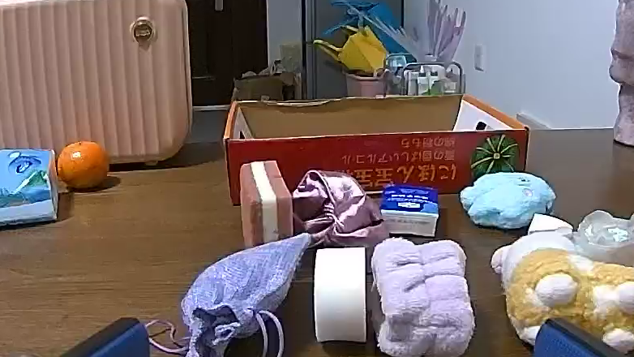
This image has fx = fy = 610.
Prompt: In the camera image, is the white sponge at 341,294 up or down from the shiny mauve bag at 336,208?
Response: Down.

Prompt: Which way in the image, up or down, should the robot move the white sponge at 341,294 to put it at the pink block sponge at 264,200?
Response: Up.

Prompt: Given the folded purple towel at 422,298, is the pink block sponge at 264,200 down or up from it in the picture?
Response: Up.

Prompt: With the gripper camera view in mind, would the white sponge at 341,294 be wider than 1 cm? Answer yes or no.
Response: Yes.

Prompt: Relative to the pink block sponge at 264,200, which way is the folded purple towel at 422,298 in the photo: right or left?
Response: Right.

